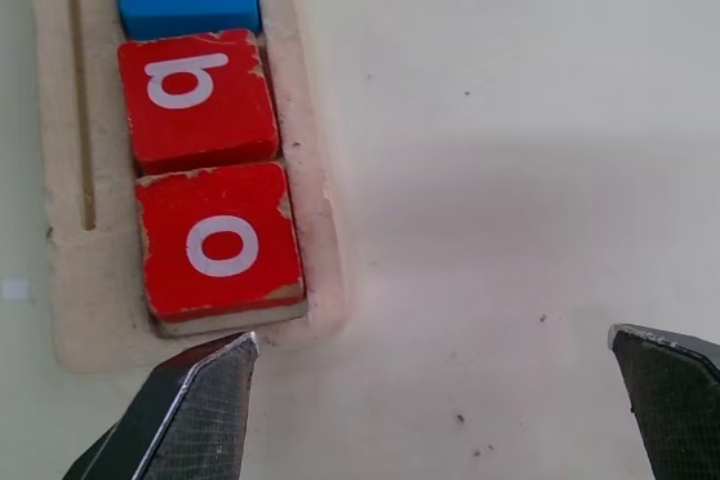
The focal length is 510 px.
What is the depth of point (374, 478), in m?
0.11
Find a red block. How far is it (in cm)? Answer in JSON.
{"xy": [199, 106], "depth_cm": 11.2}
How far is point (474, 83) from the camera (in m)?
0.14
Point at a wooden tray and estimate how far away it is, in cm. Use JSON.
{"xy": [105, 332], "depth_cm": 10.4}
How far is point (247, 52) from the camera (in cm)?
11.6
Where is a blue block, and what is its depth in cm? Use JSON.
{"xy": [203, 20], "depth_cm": 11.9}
